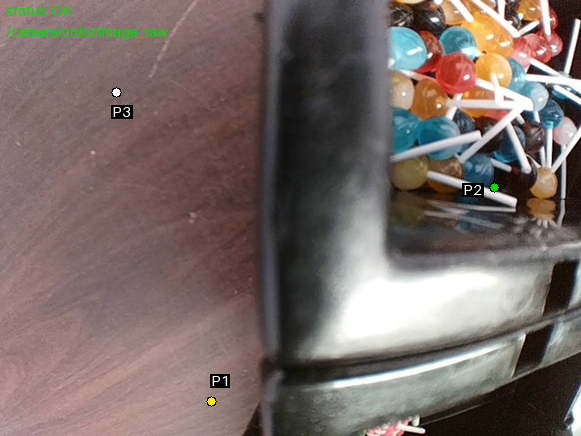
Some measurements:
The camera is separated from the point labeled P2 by 100 mm.
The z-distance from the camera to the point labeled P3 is 96 mm.
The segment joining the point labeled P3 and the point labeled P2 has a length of 150 mm.
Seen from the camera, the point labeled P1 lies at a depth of 133 mm.
